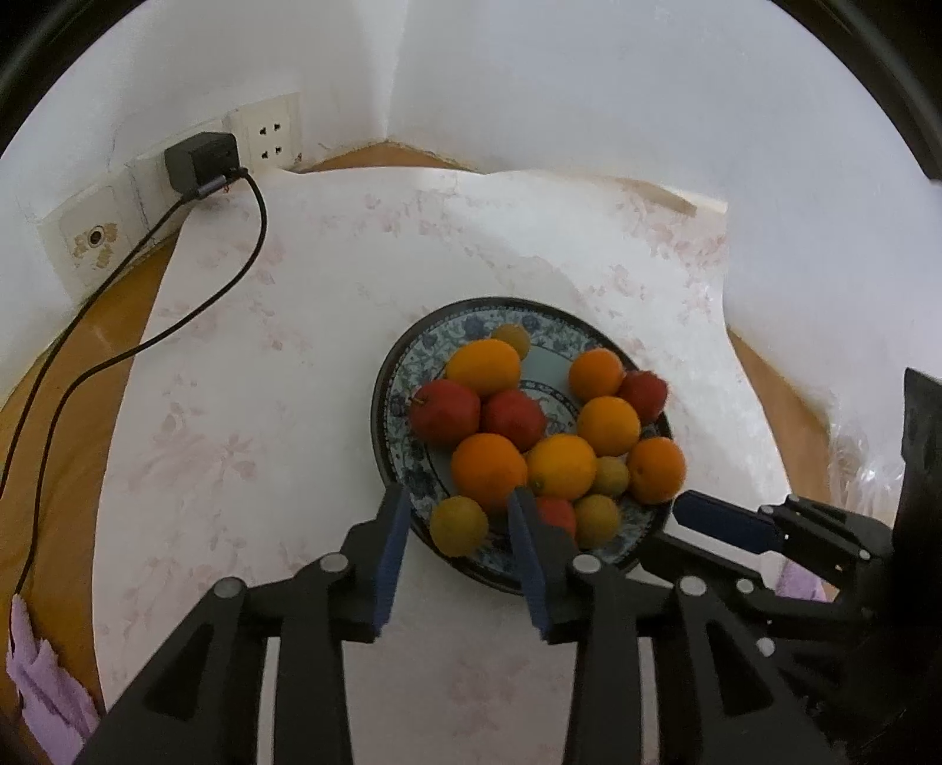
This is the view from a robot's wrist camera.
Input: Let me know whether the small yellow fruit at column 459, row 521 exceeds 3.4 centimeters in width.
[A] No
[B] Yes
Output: [A]
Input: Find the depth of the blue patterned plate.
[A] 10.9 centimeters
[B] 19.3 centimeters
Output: [B]
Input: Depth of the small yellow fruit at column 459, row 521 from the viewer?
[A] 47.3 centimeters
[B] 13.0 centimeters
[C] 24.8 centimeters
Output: [B]
